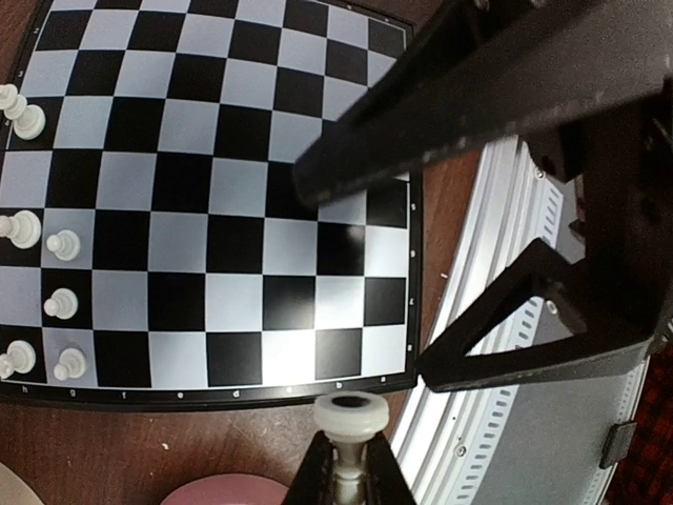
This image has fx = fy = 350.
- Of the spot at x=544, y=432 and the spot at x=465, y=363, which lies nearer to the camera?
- The spot at x=465, y=363.
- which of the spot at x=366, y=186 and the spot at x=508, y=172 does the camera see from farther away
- The spot at x=508, y=172.
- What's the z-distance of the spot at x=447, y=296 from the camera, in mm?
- 266mm.
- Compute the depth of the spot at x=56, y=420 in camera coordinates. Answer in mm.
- 150mm.
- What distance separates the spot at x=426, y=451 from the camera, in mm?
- 258mm.
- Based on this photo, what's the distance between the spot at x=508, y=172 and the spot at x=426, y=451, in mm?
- 257mm.
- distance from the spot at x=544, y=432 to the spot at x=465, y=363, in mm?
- 322mm.
